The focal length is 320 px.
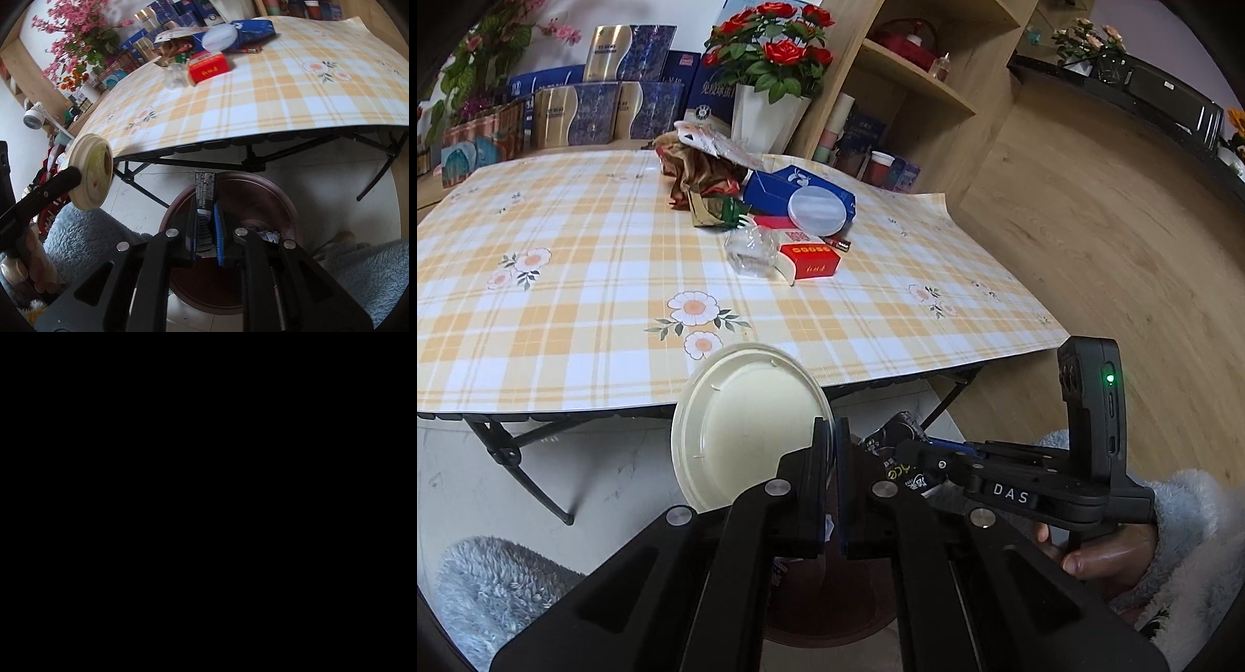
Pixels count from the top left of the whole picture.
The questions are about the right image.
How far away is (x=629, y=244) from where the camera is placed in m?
0.247

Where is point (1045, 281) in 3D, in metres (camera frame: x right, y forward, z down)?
(0.569, 0.686, -0.164)

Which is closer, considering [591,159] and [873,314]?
[873,314]

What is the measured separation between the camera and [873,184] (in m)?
0.806

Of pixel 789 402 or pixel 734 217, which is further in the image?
pixel 734 217

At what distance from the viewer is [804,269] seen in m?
0.294

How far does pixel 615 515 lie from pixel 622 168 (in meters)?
0.621

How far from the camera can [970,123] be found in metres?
0.688

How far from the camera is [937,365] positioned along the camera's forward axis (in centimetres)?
28.6

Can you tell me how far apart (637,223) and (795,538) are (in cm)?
33.3

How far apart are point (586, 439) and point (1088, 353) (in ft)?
2.603

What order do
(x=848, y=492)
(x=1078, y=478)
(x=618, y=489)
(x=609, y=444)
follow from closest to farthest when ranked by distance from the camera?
(x=848, y=492) < (x=1078, y=478) < (x=618, y=489) < (x=609, y=444)

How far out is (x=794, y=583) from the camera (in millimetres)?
396

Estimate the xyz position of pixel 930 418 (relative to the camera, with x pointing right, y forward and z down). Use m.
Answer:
(0.242, 0.720, 0.178)

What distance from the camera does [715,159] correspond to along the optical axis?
1.095 feet

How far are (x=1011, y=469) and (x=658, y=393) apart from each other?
7.69 inches

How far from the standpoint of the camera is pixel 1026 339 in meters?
0.426

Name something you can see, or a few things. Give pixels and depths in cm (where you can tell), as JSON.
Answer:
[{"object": "cream round plastic lid", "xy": [748, 424], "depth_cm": 13.7}, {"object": "clear lid", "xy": [818, 209]}, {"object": "blue box", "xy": [779, 188], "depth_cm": 34.3}, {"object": "red box", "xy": [812, 259], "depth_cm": 29.4}, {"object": "checked table", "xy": [571, 288], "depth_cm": 18.4}]
